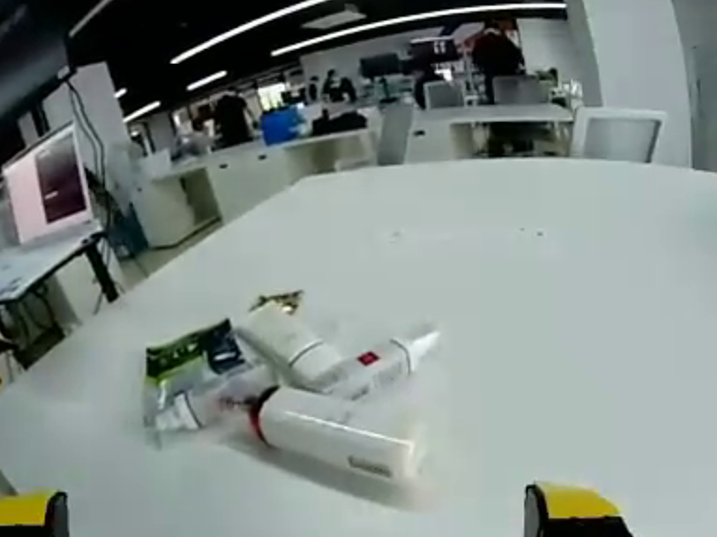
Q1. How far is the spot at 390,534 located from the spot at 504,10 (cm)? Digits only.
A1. 671.9

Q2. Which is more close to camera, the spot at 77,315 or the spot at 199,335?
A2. spot at 199,335

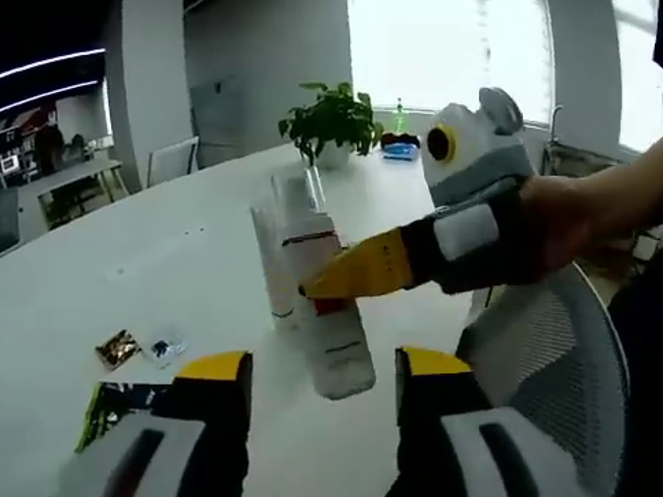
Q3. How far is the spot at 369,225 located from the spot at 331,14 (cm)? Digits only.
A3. 251.9

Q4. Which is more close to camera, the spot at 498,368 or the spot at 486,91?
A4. spot at 486,91

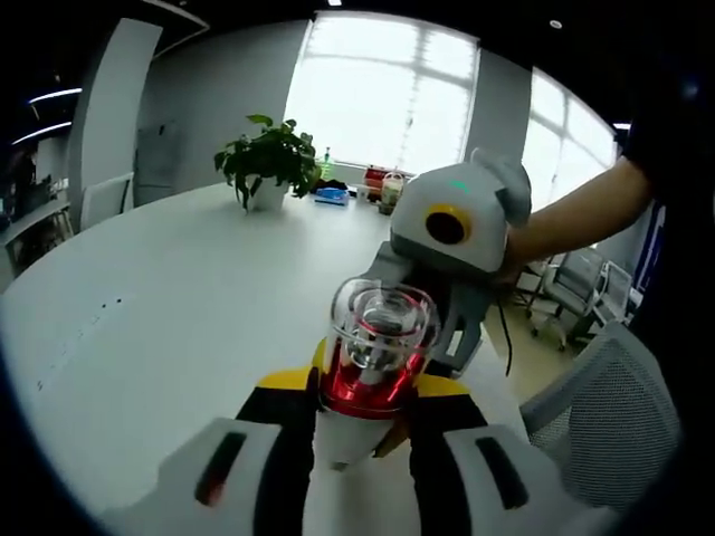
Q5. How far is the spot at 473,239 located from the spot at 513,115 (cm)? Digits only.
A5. 266.4

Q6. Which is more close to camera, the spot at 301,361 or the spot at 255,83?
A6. spot at 301,361

